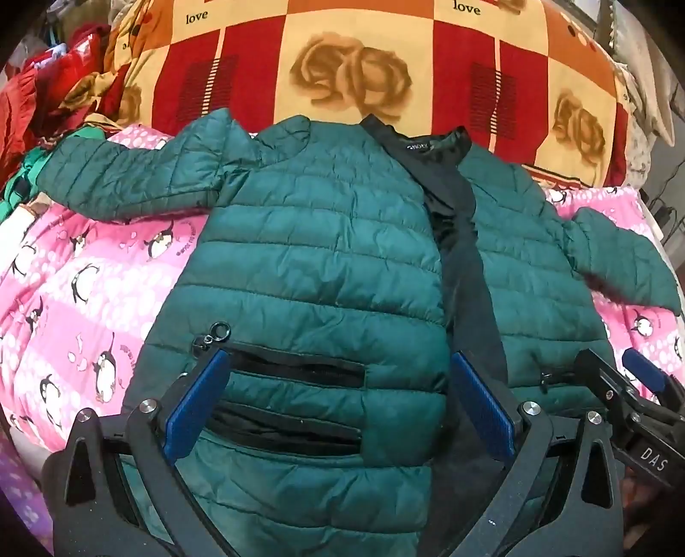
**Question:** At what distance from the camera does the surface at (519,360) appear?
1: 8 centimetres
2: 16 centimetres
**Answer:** 2

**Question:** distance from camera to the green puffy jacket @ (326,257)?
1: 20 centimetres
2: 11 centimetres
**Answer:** 1

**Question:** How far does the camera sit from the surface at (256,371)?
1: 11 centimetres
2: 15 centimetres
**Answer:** 2

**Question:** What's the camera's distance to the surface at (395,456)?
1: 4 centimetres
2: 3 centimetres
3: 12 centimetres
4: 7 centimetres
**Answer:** 3

